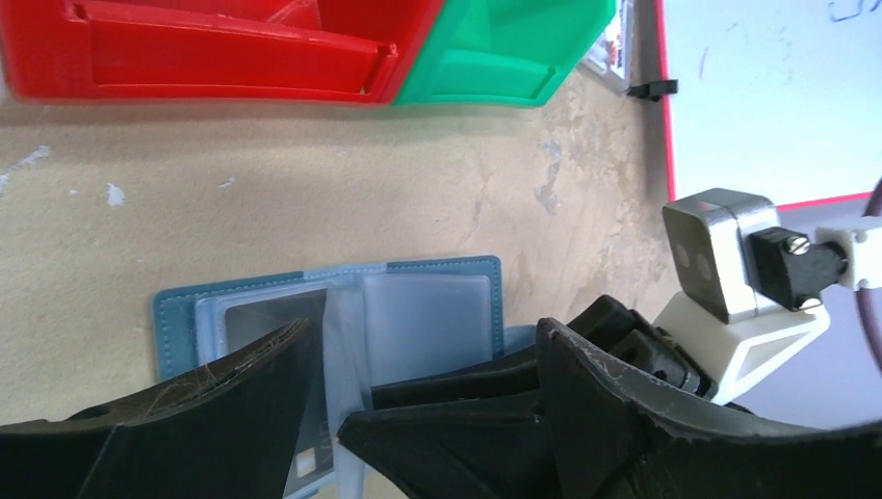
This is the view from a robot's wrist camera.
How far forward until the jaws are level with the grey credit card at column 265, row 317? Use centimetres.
2.3cm
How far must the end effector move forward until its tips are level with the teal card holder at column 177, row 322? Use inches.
0.4in
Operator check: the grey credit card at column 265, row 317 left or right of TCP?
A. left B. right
A
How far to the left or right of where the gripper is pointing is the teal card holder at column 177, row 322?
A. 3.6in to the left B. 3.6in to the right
A
